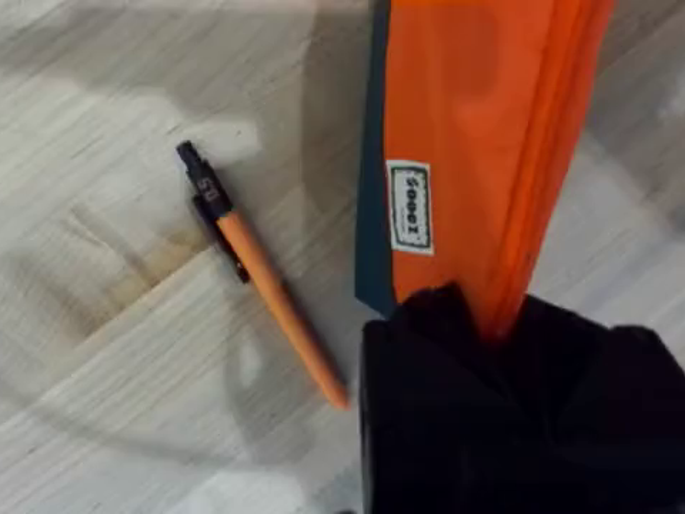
- Estimate the distance between the camera and the white label @ 410,207.
[A] 11.0 cm
[B] 5.8 cm
[C] 20.7 cm
- C
- Depth of the point at 605,243 from the viewer?
[A] 18.6 cm
[B] 12.2 cm
[C] 42.7 cm
[D] 28.2 cm
- D
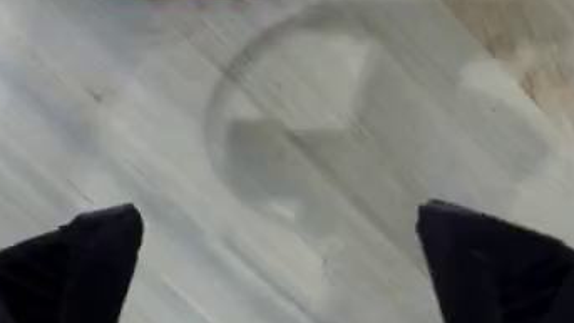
- Estimate the distance between the camera and the point at 369,106.
[A] 42.1 cm
[B] 21.1 cm
- A
- Depth of the point at 46,169 from the viewer?
[A] 44.2 cm
[B] 28.8 cm
- A
